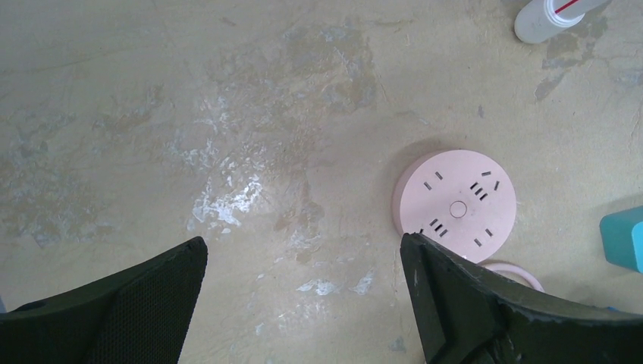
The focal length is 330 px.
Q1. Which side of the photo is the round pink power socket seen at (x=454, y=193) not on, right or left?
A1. left

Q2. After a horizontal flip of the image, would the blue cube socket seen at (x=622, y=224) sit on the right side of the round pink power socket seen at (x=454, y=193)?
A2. no

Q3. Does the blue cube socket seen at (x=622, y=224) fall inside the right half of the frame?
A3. yes

